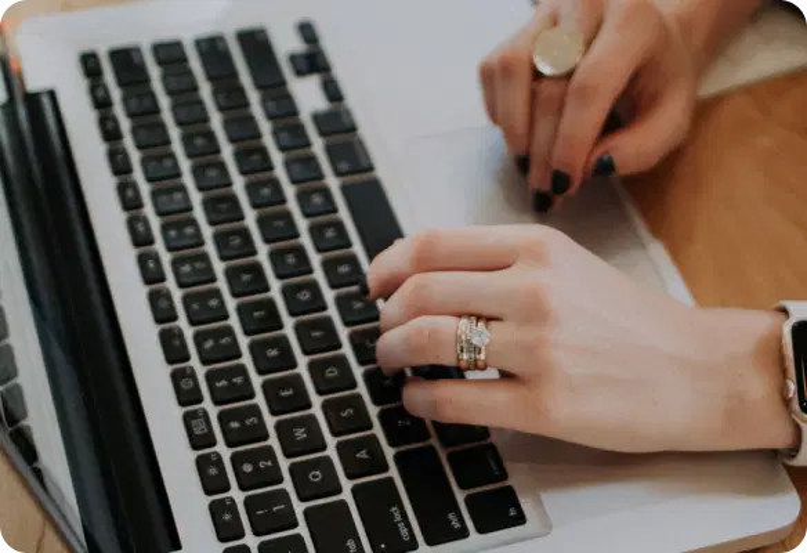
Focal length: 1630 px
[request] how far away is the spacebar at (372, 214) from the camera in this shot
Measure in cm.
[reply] 75.4 cm.
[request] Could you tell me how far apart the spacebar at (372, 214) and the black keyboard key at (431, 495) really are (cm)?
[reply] 15.2 cm.
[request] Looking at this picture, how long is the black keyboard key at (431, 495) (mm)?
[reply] 41 mm.
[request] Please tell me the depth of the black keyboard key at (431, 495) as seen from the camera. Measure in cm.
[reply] 66.2 cm.
